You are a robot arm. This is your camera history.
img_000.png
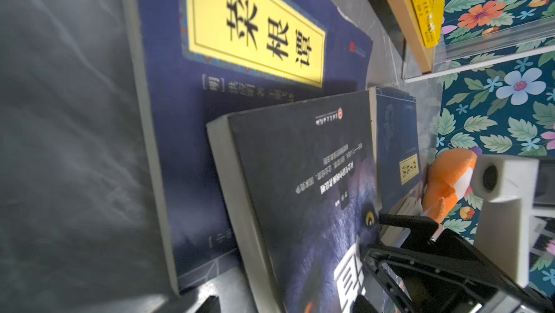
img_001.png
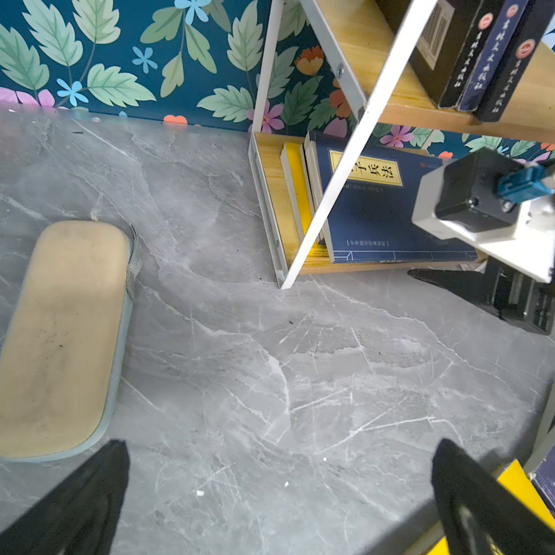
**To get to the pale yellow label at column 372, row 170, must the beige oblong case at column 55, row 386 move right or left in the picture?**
Right

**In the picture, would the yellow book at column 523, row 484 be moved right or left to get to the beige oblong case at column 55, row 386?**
Left

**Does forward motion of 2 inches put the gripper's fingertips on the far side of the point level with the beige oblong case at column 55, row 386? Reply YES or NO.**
NO

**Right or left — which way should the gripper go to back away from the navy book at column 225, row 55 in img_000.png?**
Right

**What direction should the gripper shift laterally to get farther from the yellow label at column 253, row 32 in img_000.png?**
Right

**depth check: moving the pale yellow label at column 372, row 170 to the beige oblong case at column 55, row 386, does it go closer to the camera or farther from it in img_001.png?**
Closer

